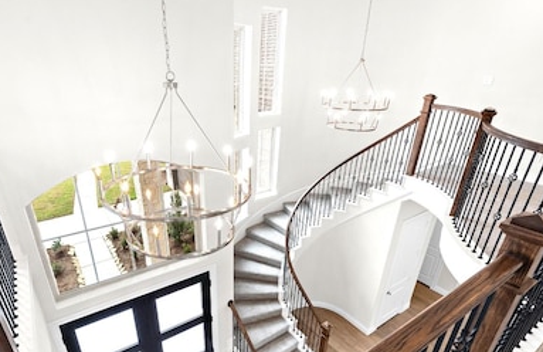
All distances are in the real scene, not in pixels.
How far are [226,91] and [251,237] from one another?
364 cm

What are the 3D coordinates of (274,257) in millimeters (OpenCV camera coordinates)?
(10, 1559, 6205)

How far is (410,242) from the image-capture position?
270 inches

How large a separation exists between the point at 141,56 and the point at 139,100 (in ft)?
1.26

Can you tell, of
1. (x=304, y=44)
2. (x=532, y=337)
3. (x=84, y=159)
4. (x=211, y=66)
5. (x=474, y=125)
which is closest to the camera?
(x=532, y=337)

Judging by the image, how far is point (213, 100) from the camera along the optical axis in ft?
11.9

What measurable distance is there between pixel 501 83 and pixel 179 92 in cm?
495

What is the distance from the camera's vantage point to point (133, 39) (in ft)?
10.0

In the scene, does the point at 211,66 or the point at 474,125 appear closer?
the point at 211,66

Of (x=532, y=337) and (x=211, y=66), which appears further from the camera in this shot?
(x=211, y=66)

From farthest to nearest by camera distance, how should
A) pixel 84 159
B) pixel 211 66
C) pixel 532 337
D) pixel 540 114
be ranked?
pixel 540 114 > pixel 211 66 > pixel 84 159 > pixel 532 337

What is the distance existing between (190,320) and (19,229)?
98.0 inches

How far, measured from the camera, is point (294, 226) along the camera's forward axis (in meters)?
5.83

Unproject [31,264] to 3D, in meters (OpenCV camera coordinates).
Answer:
(-2.32, 0.86, 2.92)

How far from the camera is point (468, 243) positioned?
3942 millimetres

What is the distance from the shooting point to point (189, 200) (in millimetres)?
2243

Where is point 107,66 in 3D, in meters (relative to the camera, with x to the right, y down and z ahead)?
(-1.47, -0.95, 2.96)

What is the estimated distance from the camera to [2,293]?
1.87 metres

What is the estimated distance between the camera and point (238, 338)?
15.9ft

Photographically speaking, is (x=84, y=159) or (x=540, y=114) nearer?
(x=84, y=159)

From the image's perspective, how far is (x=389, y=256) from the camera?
652cm

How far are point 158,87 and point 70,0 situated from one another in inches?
36.7

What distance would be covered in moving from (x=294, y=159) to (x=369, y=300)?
3.28m
